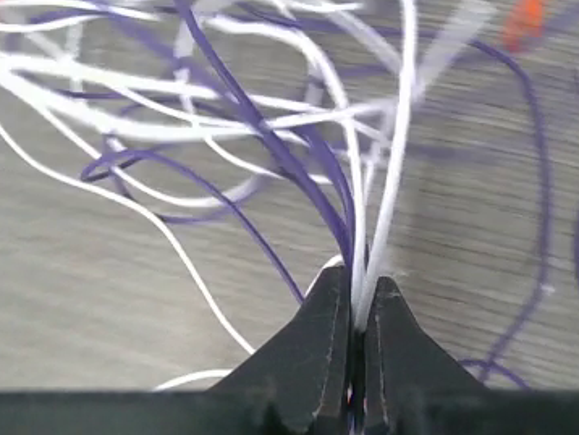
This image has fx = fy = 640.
Query: Taking depth into account, what's the distance between the point at (335, 128) and the point at (115, 81)?
Result: About 87 mm.
Query: Given the point at (115, 81) and the point at (422, 128), return the one closer to the camera.
Result: The point at (422, 128).
Query: I need the actual distance from the point at (422, 128) to the point at (476, 92), not the on-screen one.
Result: About 20 mm.
Query: Are the camera and the point at (296, 128) less than 90 mm apart?
Result: No.
Query: Camera-to-point at (335, 128) range?
Result: About 200 mm.
